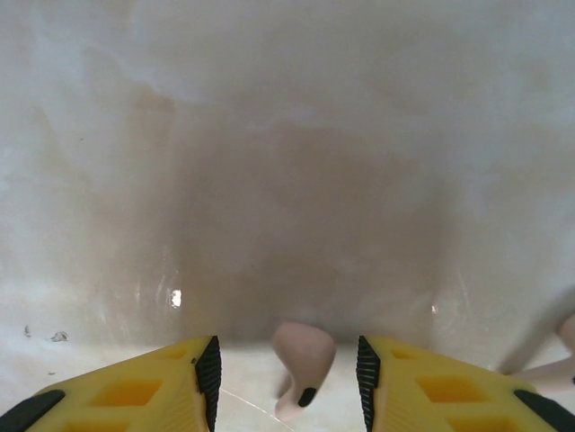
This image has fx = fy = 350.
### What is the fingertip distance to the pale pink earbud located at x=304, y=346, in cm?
0.4 cm

